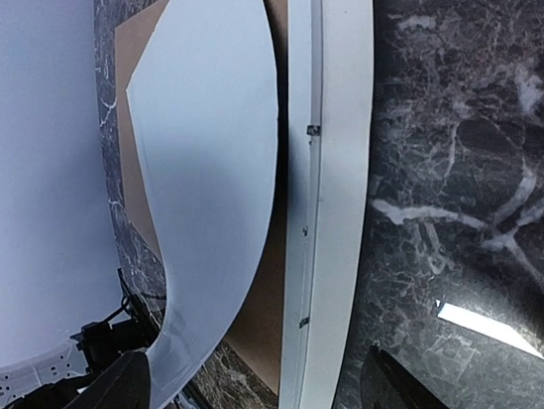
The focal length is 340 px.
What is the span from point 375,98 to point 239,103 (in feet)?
0.30

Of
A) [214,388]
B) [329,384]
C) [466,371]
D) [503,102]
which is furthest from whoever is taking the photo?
[214,388]

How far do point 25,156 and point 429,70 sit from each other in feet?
2.44

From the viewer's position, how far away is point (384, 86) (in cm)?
12.1

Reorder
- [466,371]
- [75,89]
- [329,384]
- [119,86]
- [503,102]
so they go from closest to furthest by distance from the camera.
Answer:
1. [503,102]
2. [466,371]
3. [329,384]
4. [119,86]
5. [75,89]

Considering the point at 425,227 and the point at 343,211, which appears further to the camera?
the point at 343,211

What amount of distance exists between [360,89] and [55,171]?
2.319 ft

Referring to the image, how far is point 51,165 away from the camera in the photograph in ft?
2.02

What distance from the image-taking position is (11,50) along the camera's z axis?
50.7cm

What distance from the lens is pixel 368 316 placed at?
0.15 metres

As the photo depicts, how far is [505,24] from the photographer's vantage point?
0.08 meters

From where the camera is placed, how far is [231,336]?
0.929 ft

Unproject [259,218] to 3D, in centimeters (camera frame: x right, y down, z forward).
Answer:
(-0.7, 0.8, 19.0)

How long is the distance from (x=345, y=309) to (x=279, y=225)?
2.41 inches

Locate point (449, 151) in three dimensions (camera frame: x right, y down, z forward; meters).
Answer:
(0.062, -0.018, 0.107)

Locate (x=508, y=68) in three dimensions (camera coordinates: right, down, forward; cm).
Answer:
(7.4, -4.1, 8.2)

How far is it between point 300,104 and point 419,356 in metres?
0.12

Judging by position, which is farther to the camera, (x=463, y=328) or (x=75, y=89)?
(x=75, y=89)

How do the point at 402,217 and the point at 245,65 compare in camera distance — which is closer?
the point at 402,217

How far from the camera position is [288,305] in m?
0.18

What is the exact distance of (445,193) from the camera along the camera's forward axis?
11.1cm

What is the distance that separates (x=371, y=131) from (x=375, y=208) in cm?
3.2

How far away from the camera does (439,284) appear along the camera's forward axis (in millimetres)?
119
